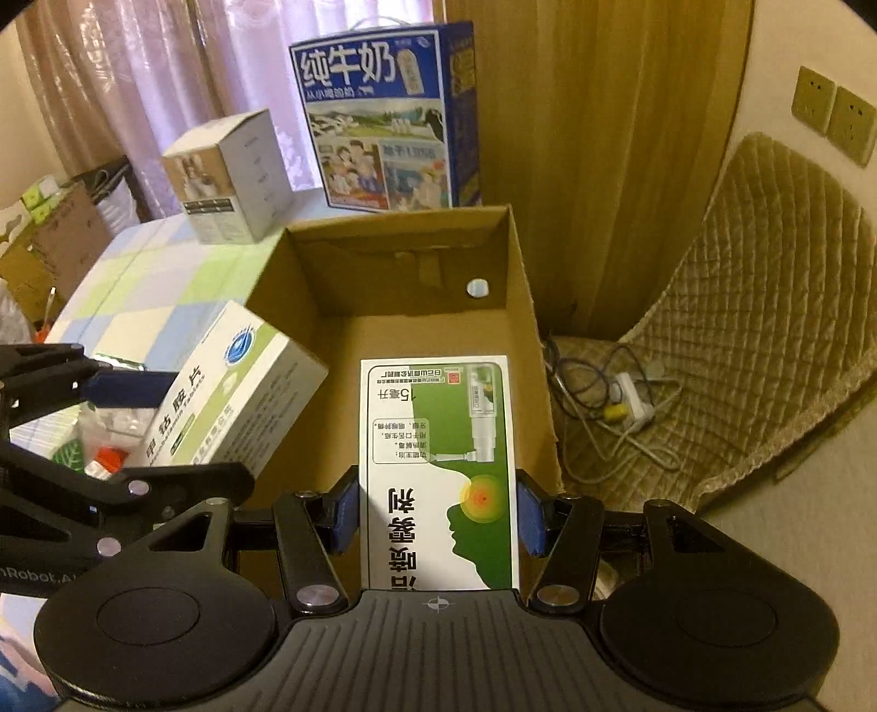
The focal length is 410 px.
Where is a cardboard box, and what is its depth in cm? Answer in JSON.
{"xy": [226, 171], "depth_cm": 45.7}
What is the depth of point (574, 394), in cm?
74.0
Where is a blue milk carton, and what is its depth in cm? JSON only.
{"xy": [388, 97], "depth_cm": 40.9}
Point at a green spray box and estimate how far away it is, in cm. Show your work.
Location: (437, 438)
Edges: (359, 475), (514, 471)
Apparent size = √((514 − 359)² + (475 − 471)²) = 155 px
True size ≈ 4.9 cm
Depth = focal length × true size ÷ apparent size = 410 × 4.9 ÷ 155 = 13.0 cm
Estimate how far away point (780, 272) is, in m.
0.395
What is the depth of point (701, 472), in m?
0.565
